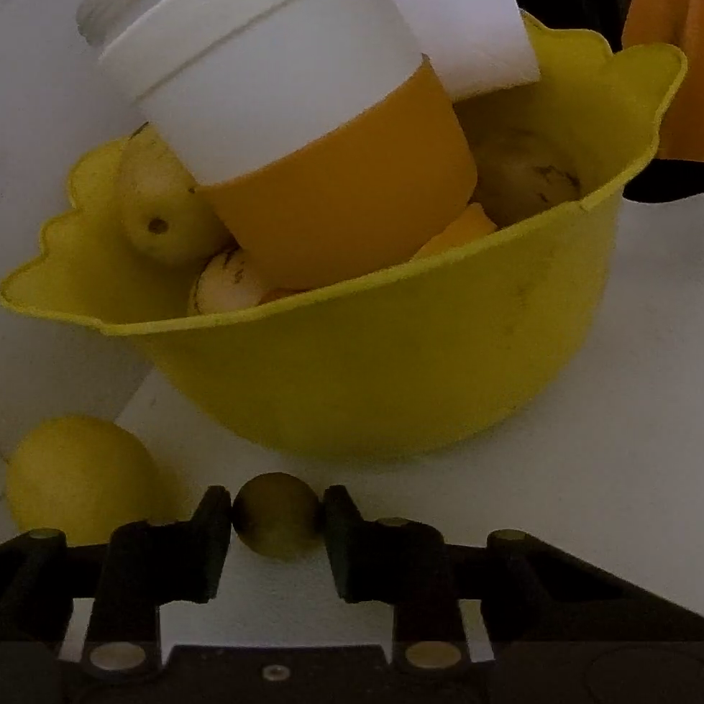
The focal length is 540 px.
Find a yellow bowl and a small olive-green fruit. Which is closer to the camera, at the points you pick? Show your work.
Yellow bowl: at (379, 380), depth ≈ 11.8 cm
Small olive-green fruit: at (277, 514), depth ≈ 14.3 cm
Comparison: 11.8 < 14.3
Answer: yellow bowl
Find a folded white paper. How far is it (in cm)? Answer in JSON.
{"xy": [472, 26], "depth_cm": 13.6}
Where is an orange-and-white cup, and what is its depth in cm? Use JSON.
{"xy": [305, 142], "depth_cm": 12.0}
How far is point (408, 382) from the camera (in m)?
0.119
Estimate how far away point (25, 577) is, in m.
0.068
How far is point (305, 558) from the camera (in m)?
0.161
